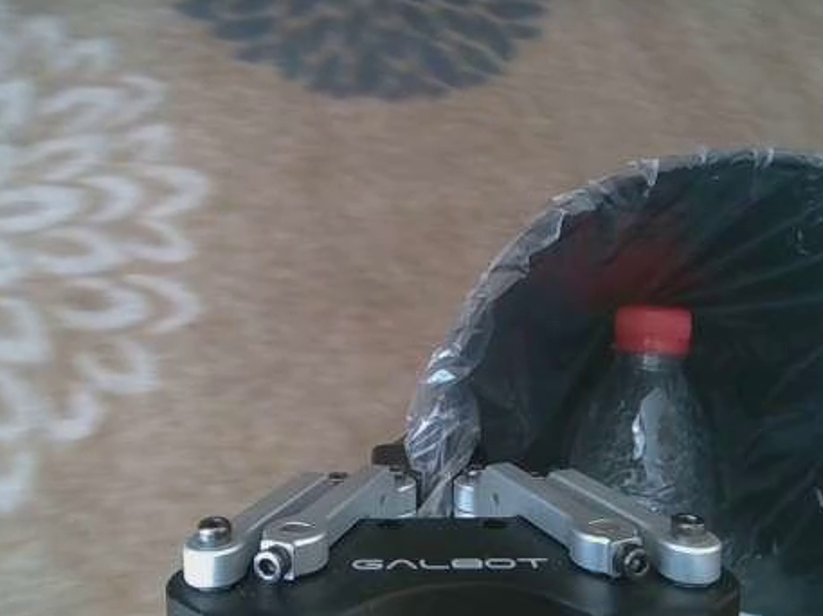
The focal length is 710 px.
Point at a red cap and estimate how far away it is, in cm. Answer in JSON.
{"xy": [645, 328], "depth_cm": 24.1}
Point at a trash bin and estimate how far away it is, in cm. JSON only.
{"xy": [816, 267], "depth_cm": 23.2}
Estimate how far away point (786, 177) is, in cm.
21.6
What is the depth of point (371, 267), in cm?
51.9
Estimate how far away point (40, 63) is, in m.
0.547
